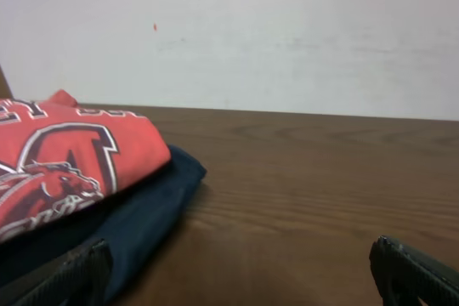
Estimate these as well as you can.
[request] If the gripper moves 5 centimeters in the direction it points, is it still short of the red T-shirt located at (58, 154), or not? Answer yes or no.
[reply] yes
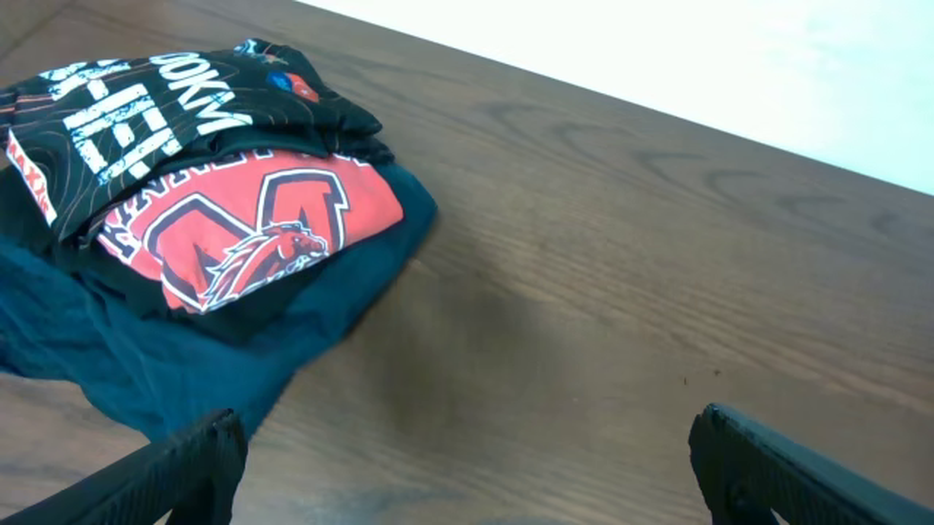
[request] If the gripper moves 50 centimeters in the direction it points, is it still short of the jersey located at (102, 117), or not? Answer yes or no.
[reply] no
